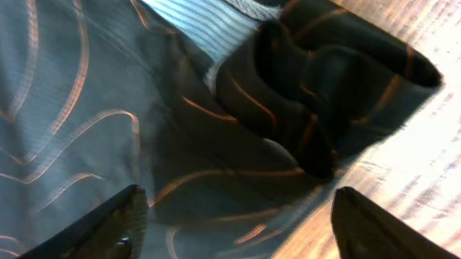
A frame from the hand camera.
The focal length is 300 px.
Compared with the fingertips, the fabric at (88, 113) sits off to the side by 6.0 centimetres to the left.
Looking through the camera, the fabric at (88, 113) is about 11.8 centimetres away.
